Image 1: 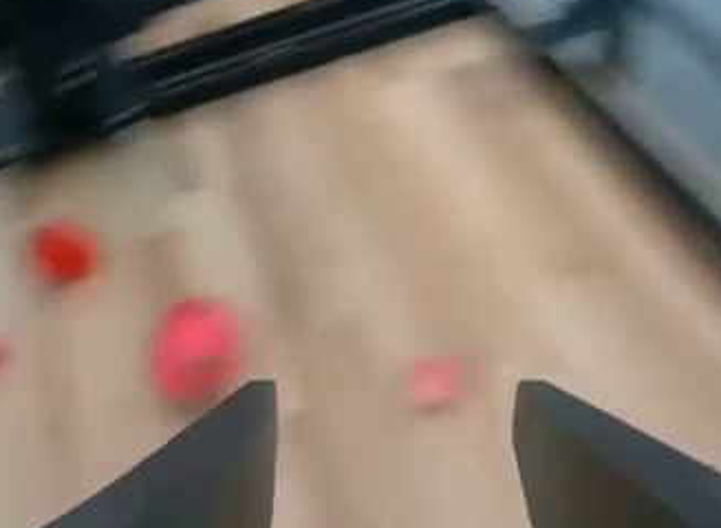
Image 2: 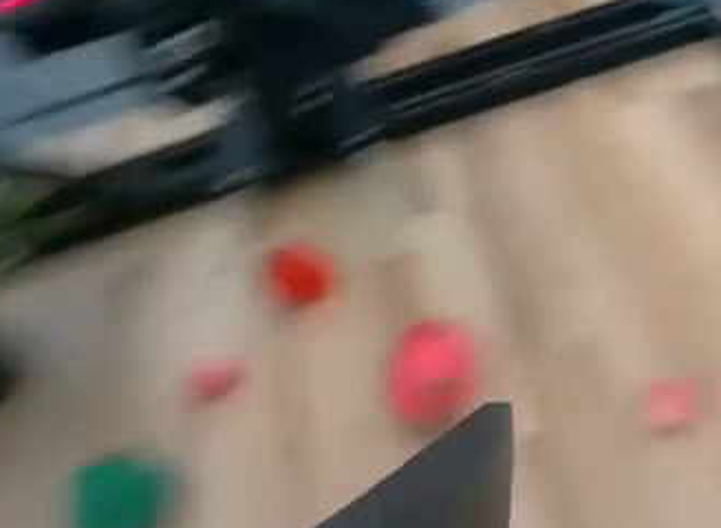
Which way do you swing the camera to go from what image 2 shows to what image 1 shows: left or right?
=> Right.
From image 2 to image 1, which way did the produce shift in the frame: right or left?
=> Left.
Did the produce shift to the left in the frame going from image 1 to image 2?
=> No.
